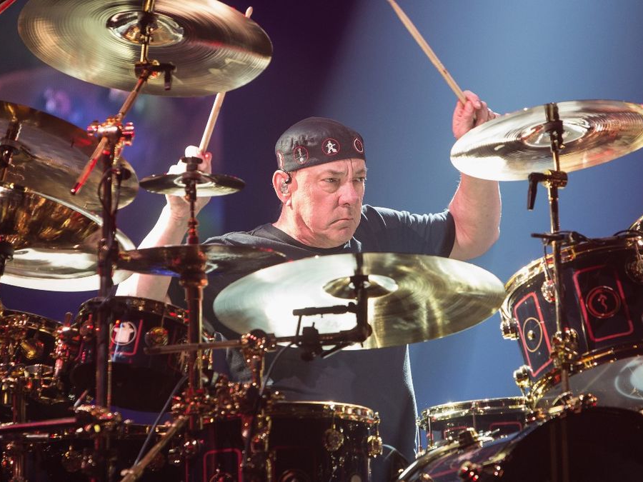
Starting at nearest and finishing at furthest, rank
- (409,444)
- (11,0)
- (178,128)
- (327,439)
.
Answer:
(11,0)
(327,439)
(409,444)
(178,128)

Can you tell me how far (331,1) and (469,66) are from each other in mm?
842

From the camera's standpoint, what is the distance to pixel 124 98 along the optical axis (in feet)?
29.8

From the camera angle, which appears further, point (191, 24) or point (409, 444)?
point (409, 444)

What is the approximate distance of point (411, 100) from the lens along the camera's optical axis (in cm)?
978

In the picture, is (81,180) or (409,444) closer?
(81,180)

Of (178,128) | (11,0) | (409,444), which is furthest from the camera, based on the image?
(178,128)

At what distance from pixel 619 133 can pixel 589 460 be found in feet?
5.30

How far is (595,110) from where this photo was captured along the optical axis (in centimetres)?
572

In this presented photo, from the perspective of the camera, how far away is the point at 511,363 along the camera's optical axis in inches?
373

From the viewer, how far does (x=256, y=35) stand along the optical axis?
595 centimetres

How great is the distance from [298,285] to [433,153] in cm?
466

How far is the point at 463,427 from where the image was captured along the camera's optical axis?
6.37m

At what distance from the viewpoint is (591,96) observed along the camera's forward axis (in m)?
9.49

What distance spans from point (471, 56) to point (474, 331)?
4.99 feet

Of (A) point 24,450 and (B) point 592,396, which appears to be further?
(A) point 24,450

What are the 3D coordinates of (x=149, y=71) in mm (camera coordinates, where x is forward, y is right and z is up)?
(5439, -529, 521)

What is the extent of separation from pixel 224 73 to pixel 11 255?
3.66 feet

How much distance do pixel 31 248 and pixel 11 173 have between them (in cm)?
26

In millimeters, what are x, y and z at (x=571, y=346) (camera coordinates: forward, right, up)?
(5110, 725, -307)

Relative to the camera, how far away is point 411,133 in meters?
9.77

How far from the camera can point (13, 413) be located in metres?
5.47

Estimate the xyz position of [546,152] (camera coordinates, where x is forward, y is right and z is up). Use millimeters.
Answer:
(6331, 808, 318)
